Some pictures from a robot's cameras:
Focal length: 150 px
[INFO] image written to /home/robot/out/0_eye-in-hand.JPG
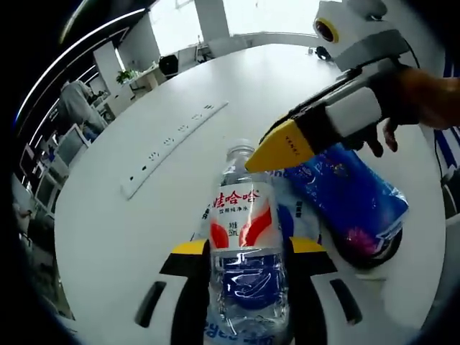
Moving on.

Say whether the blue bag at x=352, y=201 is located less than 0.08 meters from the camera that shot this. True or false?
False.
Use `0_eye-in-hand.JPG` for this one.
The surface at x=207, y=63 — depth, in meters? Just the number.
0.692
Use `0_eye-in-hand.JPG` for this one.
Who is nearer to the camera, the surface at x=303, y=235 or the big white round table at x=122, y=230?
surface at x=303, y=235
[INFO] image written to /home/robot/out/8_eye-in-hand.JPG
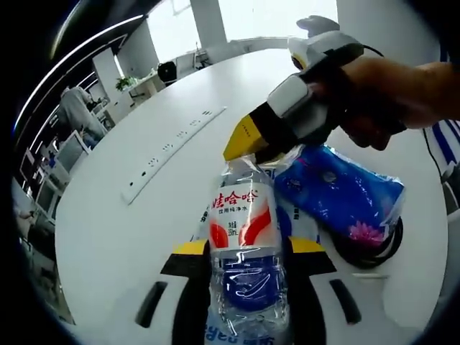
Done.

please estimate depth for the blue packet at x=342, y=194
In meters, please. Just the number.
0.125
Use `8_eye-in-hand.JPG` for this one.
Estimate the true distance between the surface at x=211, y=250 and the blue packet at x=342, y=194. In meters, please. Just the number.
0.126
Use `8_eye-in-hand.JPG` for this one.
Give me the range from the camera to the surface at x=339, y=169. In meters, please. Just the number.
0.136
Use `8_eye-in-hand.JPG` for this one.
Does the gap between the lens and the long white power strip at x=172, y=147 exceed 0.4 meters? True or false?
False.
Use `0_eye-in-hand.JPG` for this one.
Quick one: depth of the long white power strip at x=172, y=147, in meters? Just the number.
0.255
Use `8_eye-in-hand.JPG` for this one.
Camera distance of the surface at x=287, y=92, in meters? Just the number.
0.092
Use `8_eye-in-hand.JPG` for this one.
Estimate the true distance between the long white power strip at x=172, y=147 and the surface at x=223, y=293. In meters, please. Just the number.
0.266
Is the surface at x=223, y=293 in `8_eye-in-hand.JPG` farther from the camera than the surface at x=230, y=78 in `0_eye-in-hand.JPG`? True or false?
False.
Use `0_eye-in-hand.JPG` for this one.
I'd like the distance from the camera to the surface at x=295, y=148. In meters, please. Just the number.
0.086
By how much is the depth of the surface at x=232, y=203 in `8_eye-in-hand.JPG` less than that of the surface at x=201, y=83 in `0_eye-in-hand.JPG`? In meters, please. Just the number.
0.355
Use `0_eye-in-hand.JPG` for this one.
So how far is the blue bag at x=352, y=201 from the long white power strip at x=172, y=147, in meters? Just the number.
0.283
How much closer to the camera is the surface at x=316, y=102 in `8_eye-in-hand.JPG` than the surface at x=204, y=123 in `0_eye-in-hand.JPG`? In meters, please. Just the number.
0.195
